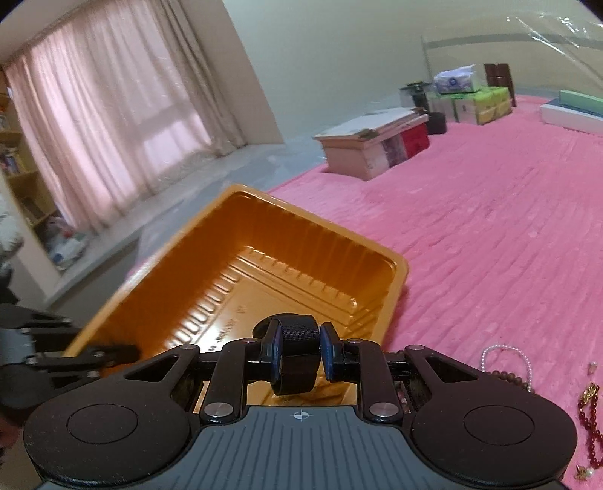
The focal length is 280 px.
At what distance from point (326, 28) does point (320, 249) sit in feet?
4.772

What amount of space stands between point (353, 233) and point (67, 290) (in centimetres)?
141.7

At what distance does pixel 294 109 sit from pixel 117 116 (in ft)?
4.084

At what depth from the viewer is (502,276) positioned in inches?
9.53

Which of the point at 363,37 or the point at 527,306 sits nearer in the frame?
the point at 527,306

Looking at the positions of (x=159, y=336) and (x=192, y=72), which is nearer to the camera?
(x=159, y=336)

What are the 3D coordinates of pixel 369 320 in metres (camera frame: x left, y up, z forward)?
(-0.060, -0.054, 0.239)

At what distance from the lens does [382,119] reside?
1.830 feet

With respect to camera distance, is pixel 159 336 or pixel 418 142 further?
pixel 418 142

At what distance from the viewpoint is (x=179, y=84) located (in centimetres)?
153.6

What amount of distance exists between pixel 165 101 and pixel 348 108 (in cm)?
123.2

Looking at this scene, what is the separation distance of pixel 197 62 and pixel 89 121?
0.849m

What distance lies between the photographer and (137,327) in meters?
0.218

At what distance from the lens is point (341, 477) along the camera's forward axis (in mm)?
38

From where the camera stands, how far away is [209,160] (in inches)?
72.44

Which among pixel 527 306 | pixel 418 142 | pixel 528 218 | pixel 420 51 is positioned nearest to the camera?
pixel 527 306

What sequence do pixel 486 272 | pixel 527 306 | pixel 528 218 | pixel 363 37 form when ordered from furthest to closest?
pixel 363 37, pixel 528 218, pixel 486 272, pixel 527 306

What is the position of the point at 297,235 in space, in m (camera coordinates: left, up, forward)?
(0.004, 0.025, 0.298)

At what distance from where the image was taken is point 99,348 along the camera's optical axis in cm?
17.7

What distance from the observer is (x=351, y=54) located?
47.96 inches

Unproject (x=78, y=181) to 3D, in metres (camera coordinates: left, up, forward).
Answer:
(1.514, 0.531, 1.422)

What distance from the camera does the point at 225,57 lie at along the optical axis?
1.231 metres

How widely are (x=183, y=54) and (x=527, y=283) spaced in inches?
84.24
